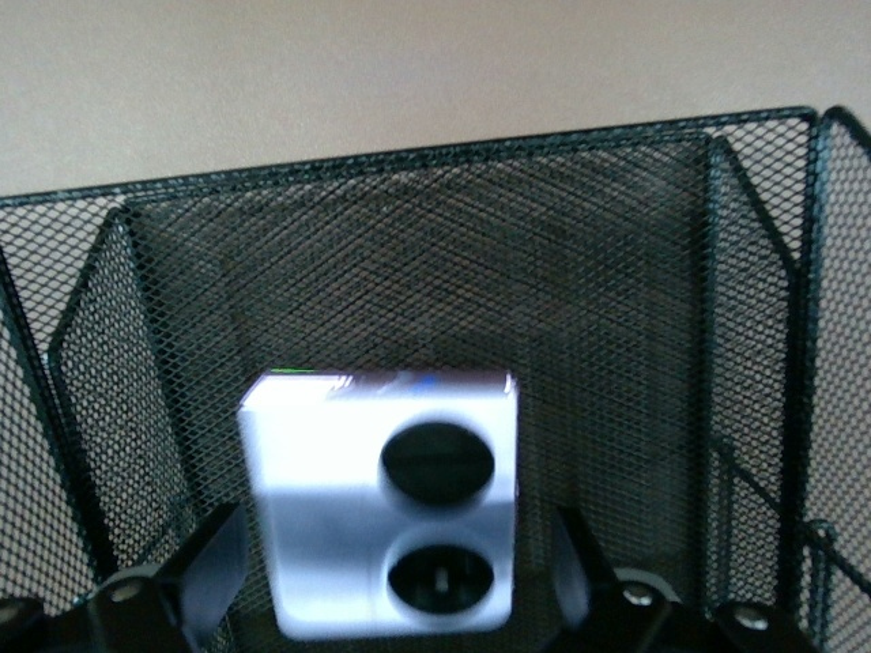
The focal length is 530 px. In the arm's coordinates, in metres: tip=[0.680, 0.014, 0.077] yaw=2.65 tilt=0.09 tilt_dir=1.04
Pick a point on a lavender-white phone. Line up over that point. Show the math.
Lavender-white phone: pixel (381, 502)
Going straight down, the gripper lands at: (404, 520)
Error right in the image ≈ -0.005 m
Error up in the image ≈ 0.012 m
Image right, in the arm's axes = (cos(yaw), sin(yaw)) = (cos(2.65), sin(2.65)) = (-0.882, 0.472)
Image up, in the arm's axes = (-sin(yaw), cos(yaw)) = (-0.472, -0.882)
Move = error right × image right + error up × image up = -0.005 × (-0.882, 0.472) + 0.012 × (-0.472, -0.882) = (-0.001, -0.013) m
Goal = tip + move = (0.680, 0.014) + (-0.001, -0.013) = (0.679, 0.001) m
Distance to move = √((-0.001)² + (-0.013)²) = 0.013 m
Lined up already (within 0.02 m)? 0.013 < 0.02, so yes
